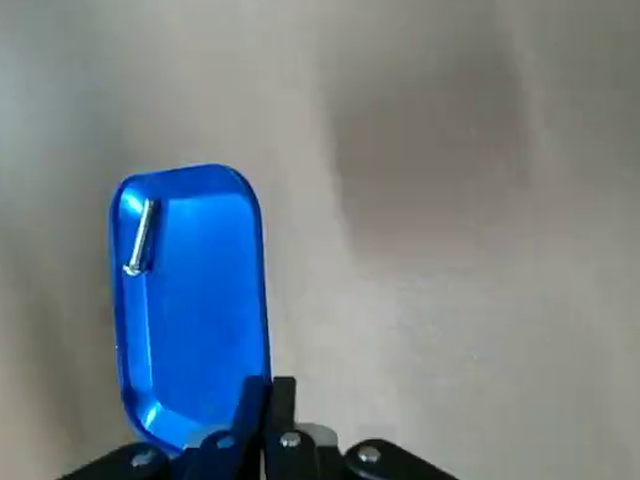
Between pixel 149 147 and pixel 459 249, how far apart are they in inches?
9.19

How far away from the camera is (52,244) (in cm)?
43.0

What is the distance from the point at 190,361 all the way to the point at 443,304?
14.5 centimetres

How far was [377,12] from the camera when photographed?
0.252m

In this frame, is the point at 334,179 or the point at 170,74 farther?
the point at 170,74

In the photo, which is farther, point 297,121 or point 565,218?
point 297,121

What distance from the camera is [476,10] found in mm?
230

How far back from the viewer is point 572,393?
241mm

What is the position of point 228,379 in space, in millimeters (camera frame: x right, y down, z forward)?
(-33, 50, 171)

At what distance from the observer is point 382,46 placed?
25.4cm

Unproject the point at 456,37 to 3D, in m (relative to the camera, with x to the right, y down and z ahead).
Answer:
(0.067, -0.101, 0.236)

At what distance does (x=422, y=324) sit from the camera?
27.1 centimetres

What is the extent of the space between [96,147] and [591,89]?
343mm

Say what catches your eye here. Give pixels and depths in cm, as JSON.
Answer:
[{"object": "small parts tray", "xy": [195, 303], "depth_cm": 17.4}]

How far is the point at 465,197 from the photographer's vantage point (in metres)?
0.248

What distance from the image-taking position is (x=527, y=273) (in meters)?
0.241

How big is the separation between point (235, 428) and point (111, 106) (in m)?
0.320

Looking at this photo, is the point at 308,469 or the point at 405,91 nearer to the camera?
the point at 308,469
